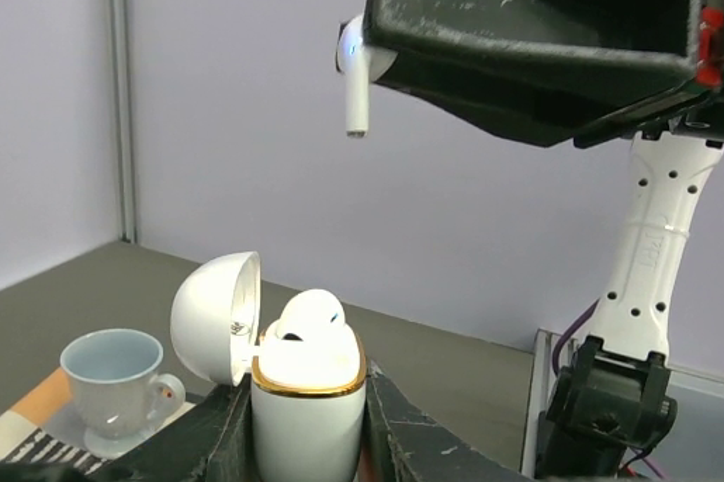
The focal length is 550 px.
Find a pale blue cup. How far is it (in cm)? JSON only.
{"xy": [124, 401], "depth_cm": 46.7}
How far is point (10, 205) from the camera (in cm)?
78.0
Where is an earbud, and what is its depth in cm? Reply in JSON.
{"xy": [362, 61], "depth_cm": 13.4}
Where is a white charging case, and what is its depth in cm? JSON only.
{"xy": [305, 425], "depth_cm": 10.2}
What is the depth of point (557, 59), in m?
0.13
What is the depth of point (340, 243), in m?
0.86
